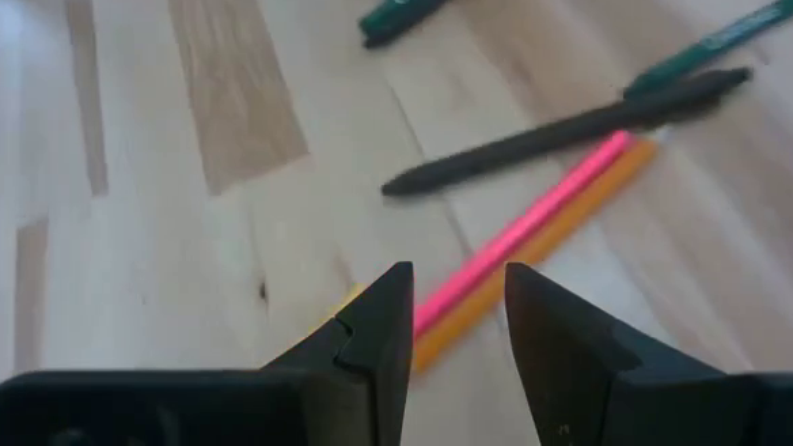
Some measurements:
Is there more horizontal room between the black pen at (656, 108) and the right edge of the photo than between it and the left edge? no
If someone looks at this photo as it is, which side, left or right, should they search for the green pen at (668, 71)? right
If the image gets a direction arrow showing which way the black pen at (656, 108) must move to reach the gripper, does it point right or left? left
